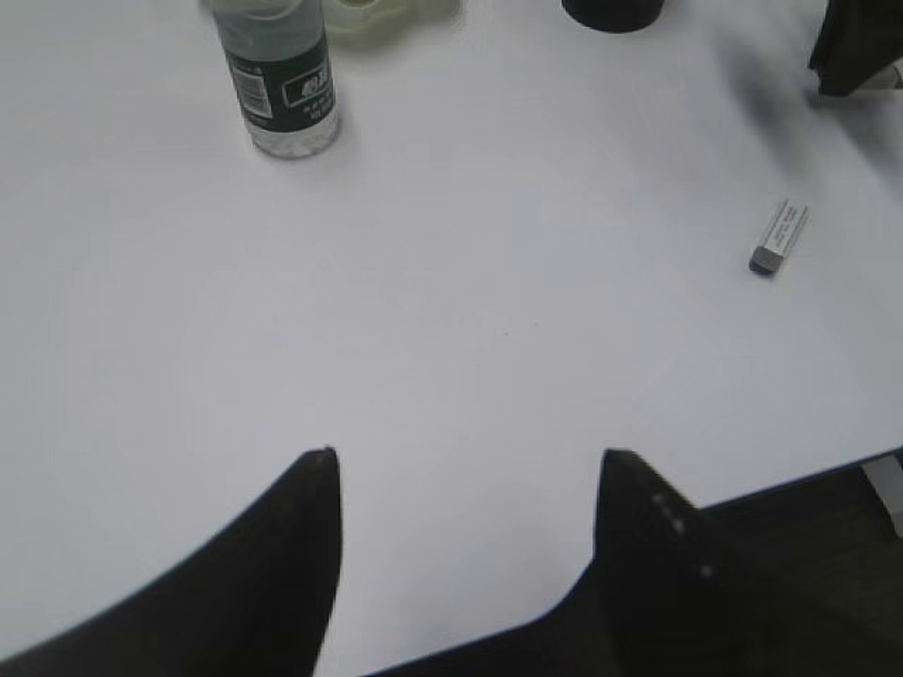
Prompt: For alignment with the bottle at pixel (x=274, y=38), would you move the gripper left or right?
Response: Left

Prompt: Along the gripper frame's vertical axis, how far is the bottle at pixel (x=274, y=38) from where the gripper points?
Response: Up 7.7 centimeters

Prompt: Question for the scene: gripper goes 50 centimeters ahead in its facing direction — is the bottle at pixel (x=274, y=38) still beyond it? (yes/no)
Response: No

